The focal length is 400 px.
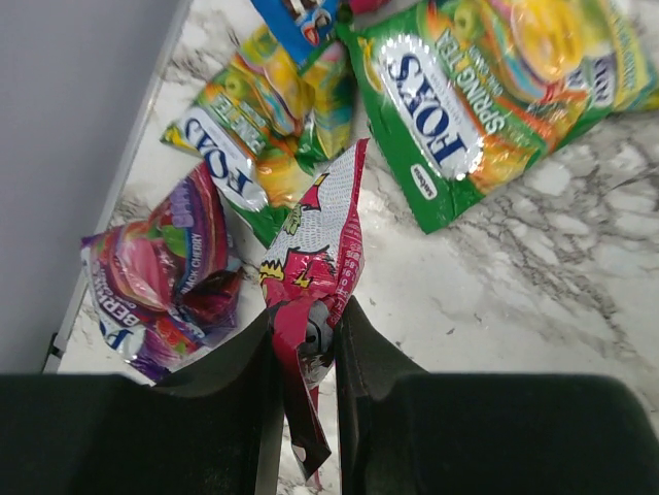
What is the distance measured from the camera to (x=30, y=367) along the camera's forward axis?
14.21 inches

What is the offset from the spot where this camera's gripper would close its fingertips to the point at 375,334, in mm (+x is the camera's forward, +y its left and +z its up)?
(-47, -18, -2)

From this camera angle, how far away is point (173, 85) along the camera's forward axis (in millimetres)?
312

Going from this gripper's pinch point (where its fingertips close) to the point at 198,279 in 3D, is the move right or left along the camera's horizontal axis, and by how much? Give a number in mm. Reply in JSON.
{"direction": "left", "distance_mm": 75}

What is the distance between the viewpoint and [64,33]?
26.6 centimetres

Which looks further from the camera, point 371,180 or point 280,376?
point 371,180

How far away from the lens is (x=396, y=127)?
0.252m

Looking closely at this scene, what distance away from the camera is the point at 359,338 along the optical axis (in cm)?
9.9

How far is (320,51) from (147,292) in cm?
17.6

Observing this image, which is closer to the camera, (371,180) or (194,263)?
(194,263)

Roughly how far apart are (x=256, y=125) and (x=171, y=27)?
158mm

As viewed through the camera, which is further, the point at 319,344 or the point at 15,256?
the point at 15,256

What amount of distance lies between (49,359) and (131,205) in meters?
0.172

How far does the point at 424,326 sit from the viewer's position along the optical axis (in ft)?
0.890

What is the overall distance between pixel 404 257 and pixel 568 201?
0.109 metres

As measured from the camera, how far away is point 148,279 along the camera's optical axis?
0.782 ft

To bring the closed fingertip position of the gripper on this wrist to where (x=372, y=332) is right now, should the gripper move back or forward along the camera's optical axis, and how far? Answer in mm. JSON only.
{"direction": "back", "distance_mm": 45}

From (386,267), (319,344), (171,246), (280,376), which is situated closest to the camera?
(280,376)

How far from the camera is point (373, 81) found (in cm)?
24.9

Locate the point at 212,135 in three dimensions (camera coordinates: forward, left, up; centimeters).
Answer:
(25.6, 7.7, 7.5)

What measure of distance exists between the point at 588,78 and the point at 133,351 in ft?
1.086

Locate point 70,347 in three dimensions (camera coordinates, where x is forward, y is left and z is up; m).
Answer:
(0.334, 0.220, -0.079)

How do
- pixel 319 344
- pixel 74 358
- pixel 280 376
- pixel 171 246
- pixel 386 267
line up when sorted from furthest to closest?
pixel 74 358
pixel 386 267
pixel 171 246
pixel 319 344
pixel 280 376

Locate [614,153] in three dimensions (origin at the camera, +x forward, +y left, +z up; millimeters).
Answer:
(247, -174, 62)

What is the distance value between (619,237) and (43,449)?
0.965 feet

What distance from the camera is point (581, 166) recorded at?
25.1 centimetres

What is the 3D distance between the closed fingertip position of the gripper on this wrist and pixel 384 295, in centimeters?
13.5
